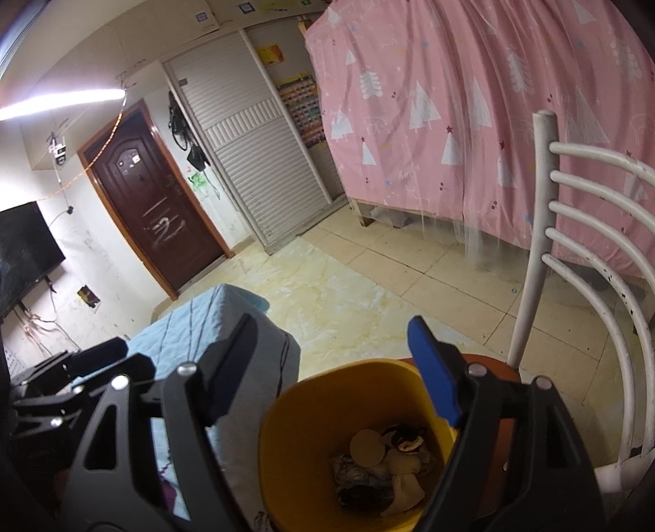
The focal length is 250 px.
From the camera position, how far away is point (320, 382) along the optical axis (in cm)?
29.3

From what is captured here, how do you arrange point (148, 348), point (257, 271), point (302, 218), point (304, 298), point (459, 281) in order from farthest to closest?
point (302, 218) > point (257, 271) > point (304, 298) > point (459, 281) > point (148, 348)

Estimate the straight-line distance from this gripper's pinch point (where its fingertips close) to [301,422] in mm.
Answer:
254

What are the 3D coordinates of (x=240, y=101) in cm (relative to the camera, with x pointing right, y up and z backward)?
(-73.9, 126.0, -165.3)

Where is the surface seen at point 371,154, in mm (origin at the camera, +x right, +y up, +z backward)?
(228, 589, -1340)

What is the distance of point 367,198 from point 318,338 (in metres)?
0.918

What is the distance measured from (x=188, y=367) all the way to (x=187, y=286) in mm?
2880

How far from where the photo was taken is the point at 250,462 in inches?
6.61

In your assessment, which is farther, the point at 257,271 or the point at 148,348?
the point at 257,271

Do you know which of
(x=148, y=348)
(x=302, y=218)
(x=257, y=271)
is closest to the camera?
(x=148, y=348)

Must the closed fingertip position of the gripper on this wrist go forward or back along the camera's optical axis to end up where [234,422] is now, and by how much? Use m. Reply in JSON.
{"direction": "forward", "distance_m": 0.057}

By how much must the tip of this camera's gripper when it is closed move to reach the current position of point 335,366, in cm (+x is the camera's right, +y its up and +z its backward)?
(1.5, -43.9, -91.0)

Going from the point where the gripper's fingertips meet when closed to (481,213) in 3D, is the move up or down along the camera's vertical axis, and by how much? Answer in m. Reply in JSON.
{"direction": "up", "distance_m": 0.221}

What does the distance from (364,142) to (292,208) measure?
102.3 cm

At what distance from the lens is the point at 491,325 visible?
84.9 cm

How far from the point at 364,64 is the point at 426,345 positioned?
1424 millimetres

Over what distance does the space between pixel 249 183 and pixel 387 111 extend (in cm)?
125.7

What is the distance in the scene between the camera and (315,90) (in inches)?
76.94

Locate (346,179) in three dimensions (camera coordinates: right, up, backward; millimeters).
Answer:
(103, 535, -1662)

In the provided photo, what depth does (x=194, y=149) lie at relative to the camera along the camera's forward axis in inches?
64.70

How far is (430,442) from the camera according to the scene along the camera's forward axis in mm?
294

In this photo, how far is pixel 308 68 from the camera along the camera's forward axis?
184.6 cm

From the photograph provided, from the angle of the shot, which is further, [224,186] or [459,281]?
[224,186]

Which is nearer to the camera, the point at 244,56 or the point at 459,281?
the point at 459,281

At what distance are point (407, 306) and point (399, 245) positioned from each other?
1.684 ft

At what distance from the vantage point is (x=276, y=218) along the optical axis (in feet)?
6.999

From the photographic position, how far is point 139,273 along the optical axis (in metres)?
2.118
